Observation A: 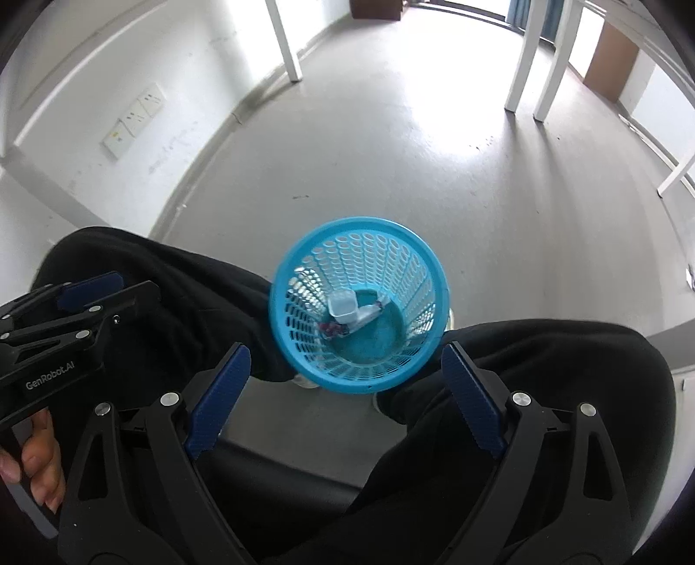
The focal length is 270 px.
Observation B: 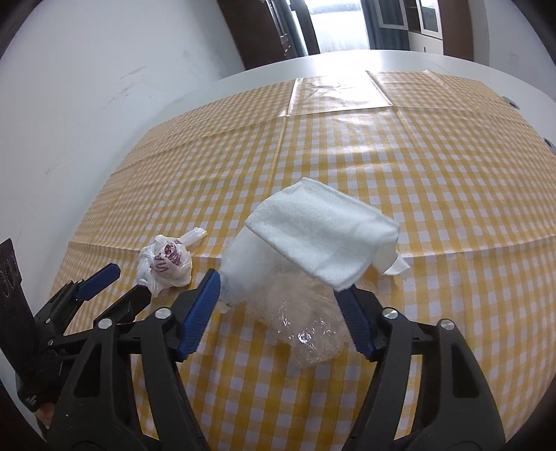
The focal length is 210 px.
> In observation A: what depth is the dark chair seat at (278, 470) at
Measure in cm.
19.2 centimeters
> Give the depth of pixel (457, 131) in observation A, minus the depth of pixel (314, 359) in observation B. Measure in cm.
68.0 centimeters
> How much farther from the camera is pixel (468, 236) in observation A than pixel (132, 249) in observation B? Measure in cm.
39.8 centimeters
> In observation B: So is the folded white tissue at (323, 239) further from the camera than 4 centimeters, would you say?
Yes
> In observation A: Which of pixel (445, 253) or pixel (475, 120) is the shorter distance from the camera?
Pixel (445, 253)
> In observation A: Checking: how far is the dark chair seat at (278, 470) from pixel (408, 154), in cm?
85.9 centimeters
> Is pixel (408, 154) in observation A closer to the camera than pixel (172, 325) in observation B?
No
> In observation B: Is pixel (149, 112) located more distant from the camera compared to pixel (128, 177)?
Yes
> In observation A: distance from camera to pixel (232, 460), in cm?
18.6 centimeters
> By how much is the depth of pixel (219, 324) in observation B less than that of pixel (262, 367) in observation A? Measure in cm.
21.4 centimeters
